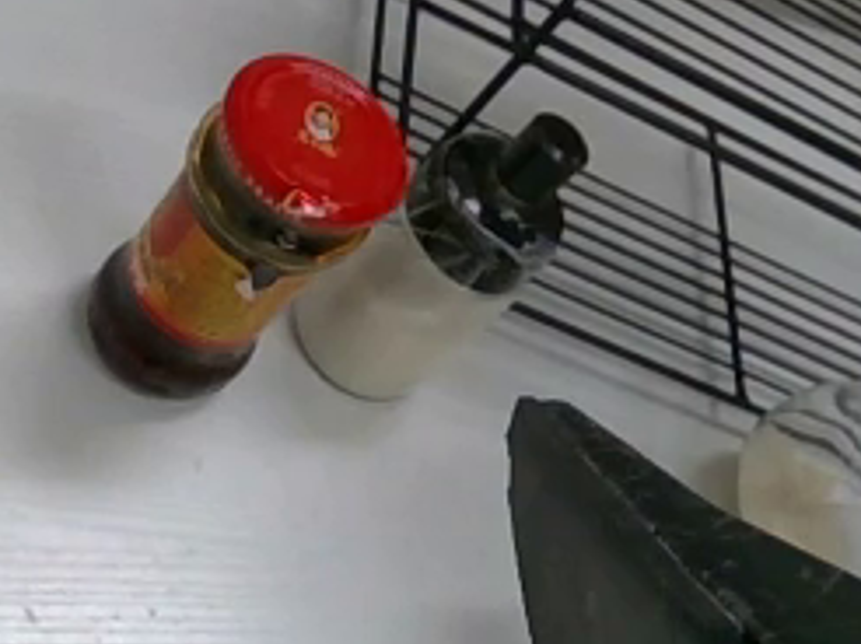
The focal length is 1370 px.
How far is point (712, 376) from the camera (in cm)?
67.2
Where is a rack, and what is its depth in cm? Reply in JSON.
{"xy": [817, 89], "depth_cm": 82.8}
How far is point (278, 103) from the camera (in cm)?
43.0
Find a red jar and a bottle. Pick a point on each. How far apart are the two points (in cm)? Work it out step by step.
Red jar: at (299, 166), depth ≈ 41.8 cm
Bottle: at (477, 236), depth ≈ 48.5 cm
Difference in the image plane ≈ 6.7 cm
Depth difference = 48.5 − 41.8 = 6.7 cm
Total distance = √(difference in the image plane² + depth difference²) = √(6.7² + 6.7²) = 9.5 cm
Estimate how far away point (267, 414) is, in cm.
53.6
